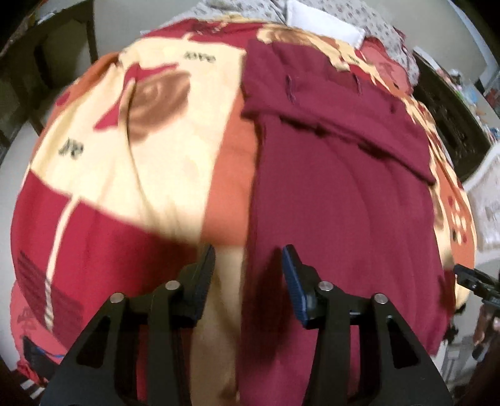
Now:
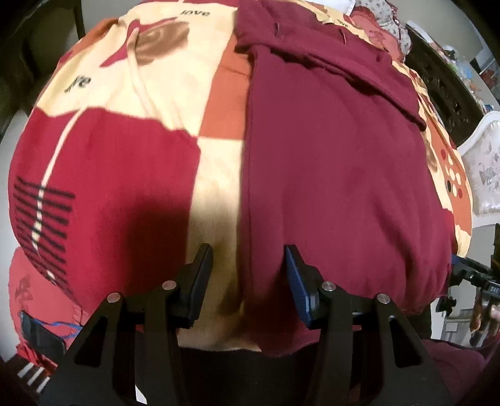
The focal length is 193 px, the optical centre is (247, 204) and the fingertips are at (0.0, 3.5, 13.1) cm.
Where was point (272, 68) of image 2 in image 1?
[281, 144]
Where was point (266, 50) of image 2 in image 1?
[276, 120]
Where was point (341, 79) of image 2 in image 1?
[354, 146]
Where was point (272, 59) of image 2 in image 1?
[282, 132]
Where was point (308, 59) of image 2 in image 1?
[321, 127]
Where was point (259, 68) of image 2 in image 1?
[267, 148]
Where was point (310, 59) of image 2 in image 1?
[323, 127]
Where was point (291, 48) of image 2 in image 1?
[303, 116]
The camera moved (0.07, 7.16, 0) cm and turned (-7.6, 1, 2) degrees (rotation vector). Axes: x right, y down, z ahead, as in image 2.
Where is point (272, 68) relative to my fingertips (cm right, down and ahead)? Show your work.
Same point in image 1: (281, 144)
Lens distortion: too large to triangulate
Depth by eye: about 17.1 cm
Right of the camera: about 2.7 cm
Down from the camera: about -14.7 cm
Offset = (right, down, depth) - fingertips = (2.7, -14.7, 17.1) - (0.0, 3.5, 13.1) = (2.7, -18.2, 4.0) cm
If I closed now, would that point be between the fingertips? no
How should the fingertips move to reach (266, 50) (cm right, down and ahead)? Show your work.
Same point in image 1: (276, 120)
Lens distortion: too large to triangulate
Depth by eye: about 17.7 cm
Right of the camera: about 2.3 cm
Down from the camera: about -18.5 cm
Offset = (right, down, depth) - fingertips = (2.3, -18.5, 17.7) - (0.0, 3.5, 13.1) = (2.3, -22.0, 4.6) cm
If I closed now, would that point be between the fingertips? no
